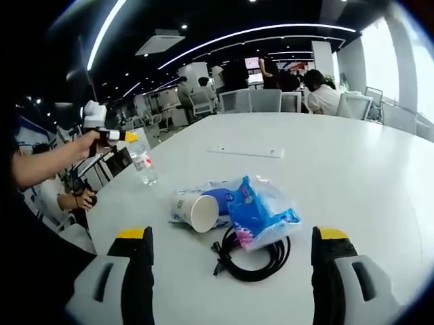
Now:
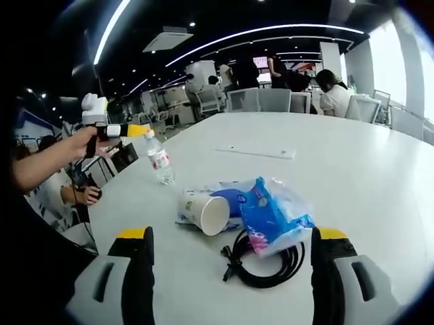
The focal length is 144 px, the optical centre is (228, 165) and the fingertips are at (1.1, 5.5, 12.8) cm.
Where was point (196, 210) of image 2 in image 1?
[187, 208]
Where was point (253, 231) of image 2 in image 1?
[240, 227]
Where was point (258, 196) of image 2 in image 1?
[244, 194]
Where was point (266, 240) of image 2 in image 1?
[251, 234]
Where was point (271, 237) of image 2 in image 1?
[256, 232]
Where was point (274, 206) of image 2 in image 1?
[258, 203]
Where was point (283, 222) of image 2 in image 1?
[265, 217]
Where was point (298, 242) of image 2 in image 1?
[283, 237]
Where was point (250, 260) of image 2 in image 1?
[239, 255]
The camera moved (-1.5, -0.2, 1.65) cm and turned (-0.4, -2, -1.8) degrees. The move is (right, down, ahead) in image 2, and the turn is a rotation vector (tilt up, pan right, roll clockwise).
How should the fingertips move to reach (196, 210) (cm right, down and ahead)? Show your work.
In image 1: (187, 208)
Lens distortion: small
Without the rotation = (187, 208) rotated by (0.4, 2, 1.8) degrees = (191, 205)
Disparity in x = 191 − 196 = -5 px, too small to triangulate
Estimated depth ≈ 22.7 cm
Right of the camera ≈ -5.2 cm
Down from the camera ≈ 7.5 cm
From the fingertips = (right, down, depth) − fingertips = (-5.2, 7.5, 22.7) − (1.1, 5.5, 12.8) = (-6.3, 2.0, 9.9) cm
Would the fingertips close on that exact spot? no
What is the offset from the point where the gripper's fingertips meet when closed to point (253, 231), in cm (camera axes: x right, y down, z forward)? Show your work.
In image 1: (240, 227)
Lens distortion: too large to triangulate
Estimated depth ≈ 19.7 cm
Right of the camera ≈ 3.9 cm
Down from the camera ≈ 10.0 cm
From the fingertips = (right, down, depth) − fingertips = (3.9, 10.0, 19.7) − (1.1, 5.5, 12.8) = (2.8, 4.5, 6.9) cm
Would the fingertips close on that exact spot? no
